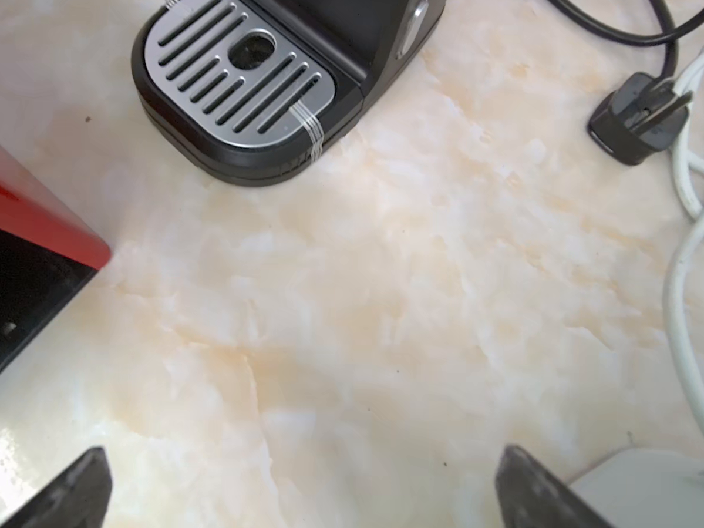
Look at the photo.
the spot at pixel x=241, y=125 depth: 7.6 inches
the spot at pixel x=640, y=25 depth beyond the spot at pixel x=96, y=193: 4.6 inches
distance the spot at pixel x=241, y=125 to the spot at pixel x=640, y=25: 11.9 inches
closer to camera (the spot at pixel x=316, y=355 vs the spot at pixel x=387, y=176): the spot at pixel x=316, y=355
estimated 3D distance, the spot at pixel x=326, y=515 to the spot at pixel x=303, y=487: 0.6 inches
the spot at pixel x=326, y=515 depth: 7.0 inches
distance from the spot at pixel x=316, y=355 to the spot at pixel x=387, y=176: 4.1 inches
